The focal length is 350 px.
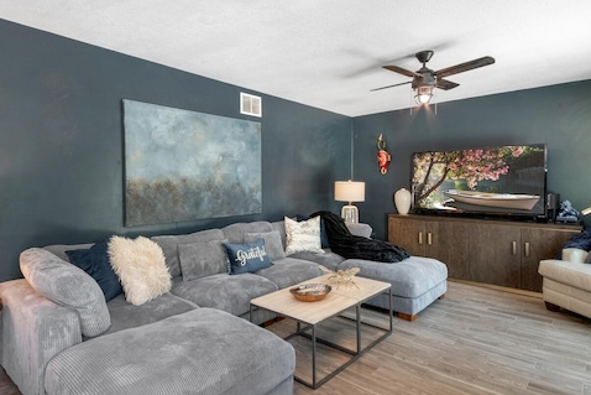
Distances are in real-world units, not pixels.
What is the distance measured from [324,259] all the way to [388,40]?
2358 mm

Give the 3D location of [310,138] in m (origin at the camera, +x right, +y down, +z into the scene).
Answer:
(0.21, -0.91, 5.42)

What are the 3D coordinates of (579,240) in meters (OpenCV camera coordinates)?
(2.98, 0.45, 4.06)

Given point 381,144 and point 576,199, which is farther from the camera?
point 381,144

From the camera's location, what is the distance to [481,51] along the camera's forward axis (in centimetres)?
330

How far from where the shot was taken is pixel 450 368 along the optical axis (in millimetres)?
2653

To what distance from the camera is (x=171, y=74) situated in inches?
136

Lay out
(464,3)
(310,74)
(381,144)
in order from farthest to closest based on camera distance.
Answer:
(381,144) → (310,74) → (464,3)

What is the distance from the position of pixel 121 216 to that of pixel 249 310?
1434 mm

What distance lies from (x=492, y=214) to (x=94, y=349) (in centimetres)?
480

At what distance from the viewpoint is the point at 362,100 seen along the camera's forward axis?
514 cm

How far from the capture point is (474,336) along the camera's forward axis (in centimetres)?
321

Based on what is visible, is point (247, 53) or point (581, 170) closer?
point (247, 53)

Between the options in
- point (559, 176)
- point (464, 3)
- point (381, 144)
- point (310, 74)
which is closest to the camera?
point (464, 3)

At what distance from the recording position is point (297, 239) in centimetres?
432

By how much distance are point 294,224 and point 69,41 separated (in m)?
2.98

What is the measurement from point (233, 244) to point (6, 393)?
197 centimetres

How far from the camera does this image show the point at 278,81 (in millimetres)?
4056

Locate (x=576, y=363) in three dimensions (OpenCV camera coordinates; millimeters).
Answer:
(2026, 1204, 2803)

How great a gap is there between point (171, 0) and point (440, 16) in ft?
6.16

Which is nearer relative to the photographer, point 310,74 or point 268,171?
point 310,74

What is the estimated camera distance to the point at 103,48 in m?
2.91

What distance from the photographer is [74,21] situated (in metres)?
2.41
